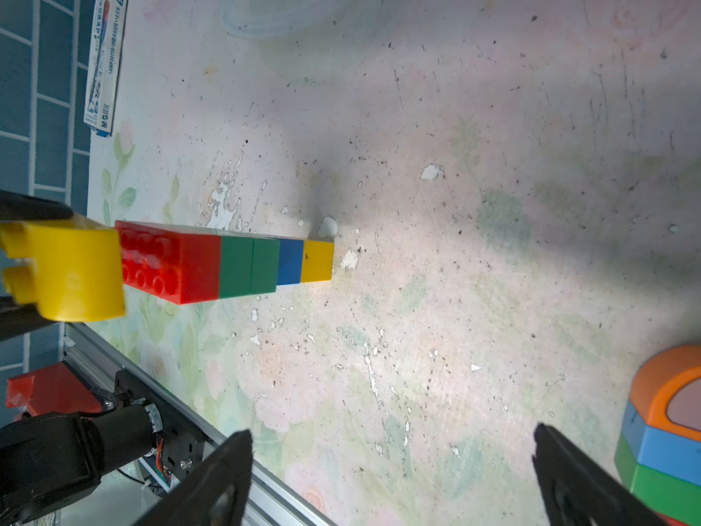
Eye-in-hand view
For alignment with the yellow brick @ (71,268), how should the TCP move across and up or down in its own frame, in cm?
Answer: It's 11.4 cm left and 4.1 cm up.
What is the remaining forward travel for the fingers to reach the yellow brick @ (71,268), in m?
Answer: Approx. 0.032 m.
